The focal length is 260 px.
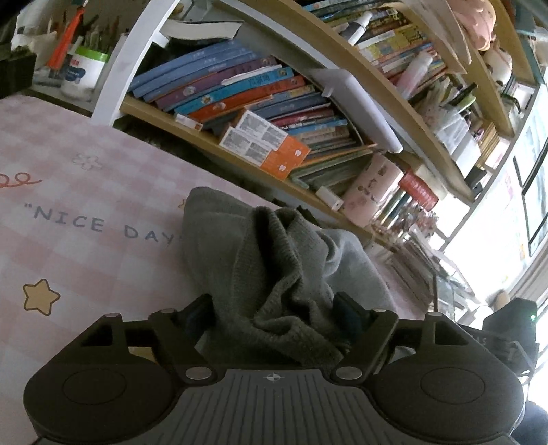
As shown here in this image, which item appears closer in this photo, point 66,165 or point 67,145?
point 66,165

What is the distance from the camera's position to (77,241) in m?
0.147

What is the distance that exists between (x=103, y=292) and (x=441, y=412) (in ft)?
0.579

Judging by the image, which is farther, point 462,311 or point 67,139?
point 462,311

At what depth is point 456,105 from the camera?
430 mm

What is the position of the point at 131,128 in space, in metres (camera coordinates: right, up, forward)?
(-0.257, 0.193, 0.376)

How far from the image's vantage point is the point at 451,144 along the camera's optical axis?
48.4cm

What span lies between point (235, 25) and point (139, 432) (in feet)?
1.590

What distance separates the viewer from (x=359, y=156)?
0.556 metres

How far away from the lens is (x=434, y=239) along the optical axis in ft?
2.406

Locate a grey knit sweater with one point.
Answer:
(274, 274)

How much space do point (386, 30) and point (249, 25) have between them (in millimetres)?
312

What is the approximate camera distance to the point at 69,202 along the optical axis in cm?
16.6

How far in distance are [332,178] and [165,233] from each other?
1.441 feet

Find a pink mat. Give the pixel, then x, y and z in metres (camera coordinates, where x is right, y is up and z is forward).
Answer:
(86, 205), at (-0.165, 0.027, 0.179)

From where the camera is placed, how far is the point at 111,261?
0.519 ft

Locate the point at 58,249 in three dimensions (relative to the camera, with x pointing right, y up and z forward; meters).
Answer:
(-0.150, -0.009, 0.131)

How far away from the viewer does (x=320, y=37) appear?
362mm
